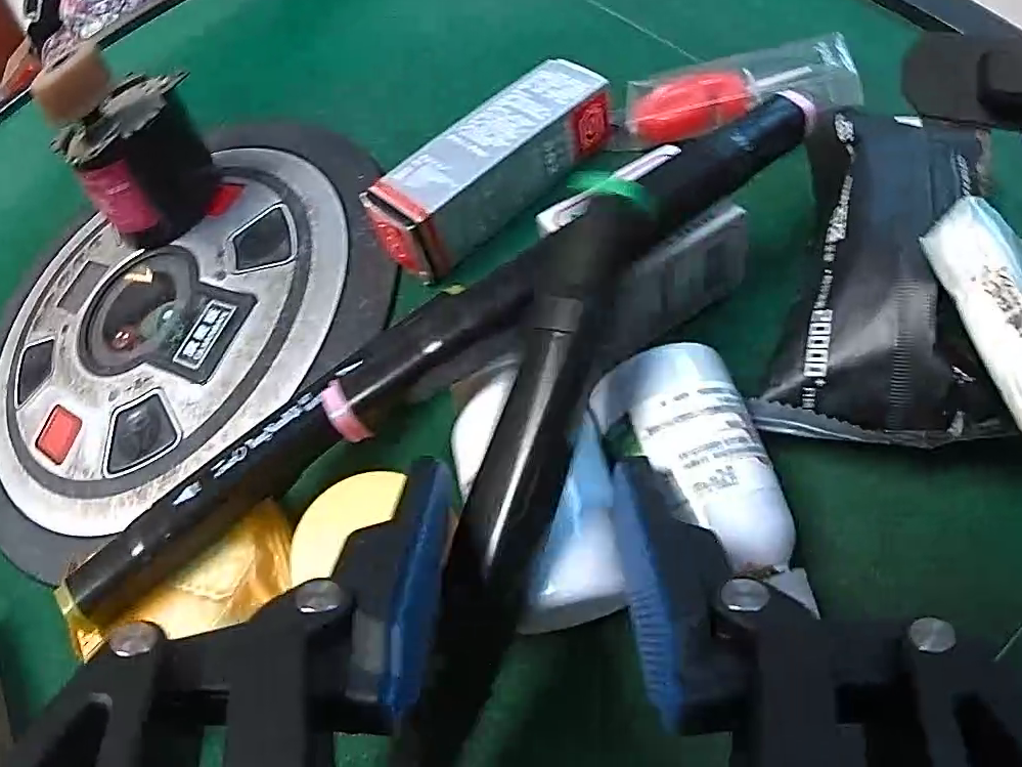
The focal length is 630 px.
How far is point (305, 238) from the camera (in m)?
0.227
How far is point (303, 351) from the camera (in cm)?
19.5
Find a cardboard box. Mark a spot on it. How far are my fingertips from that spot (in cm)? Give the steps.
Where the fingertips would meet: pixel (531, 475), depth ~ 13.1 cm
Cardboard box: pixel (491, 165), depth ~ 19.5 cm
Ahead = object depth - fingertip depth = 19.5 - 13.1 = 6.4 cm
Right of the fingertips ~ -1.3 cm
Down from the fingertips ~ -8.1 cm
Total distance = sqrt(ahead**2 + right**2 + down**2) = sqrt(6.4**2 + (-1.3)**2 + (-8.1)**2) = 10.4 cm
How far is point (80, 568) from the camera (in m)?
0.116
